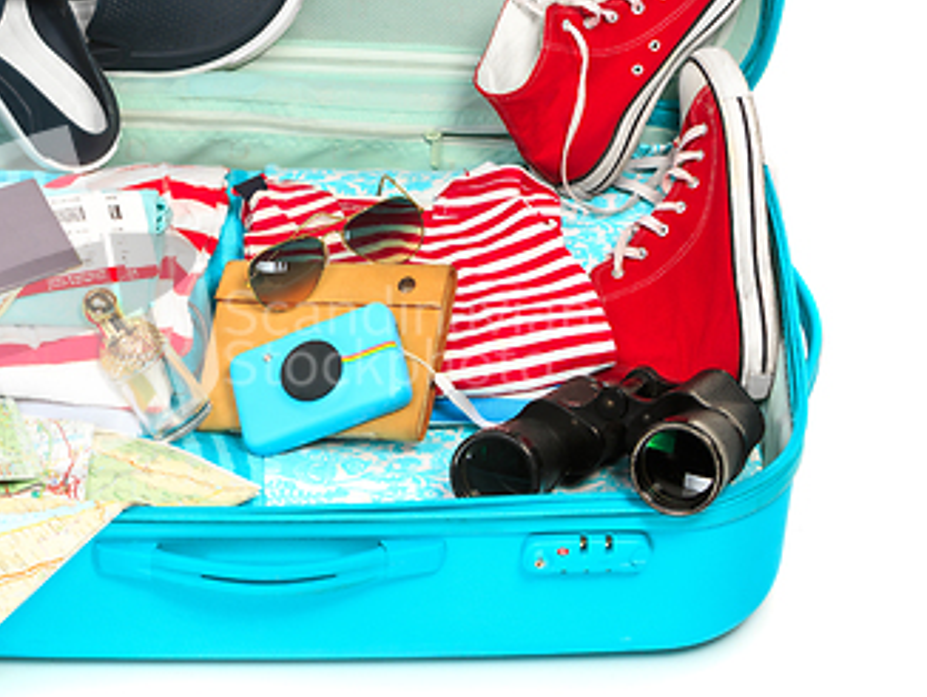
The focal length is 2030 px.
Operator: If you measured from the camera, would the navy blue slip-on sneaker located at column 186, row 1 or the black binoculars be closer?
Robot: the black binoculars
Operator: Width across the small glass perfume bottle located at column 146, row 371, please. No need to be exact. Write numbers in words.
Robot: four centimetres
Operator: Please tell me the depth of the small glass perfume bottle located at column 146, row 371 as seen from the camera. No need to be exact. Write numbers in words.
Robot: one hundred thirty-one centimetres
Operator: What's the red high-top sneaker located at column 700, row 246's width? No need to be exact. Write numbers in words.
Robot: ten centimetres
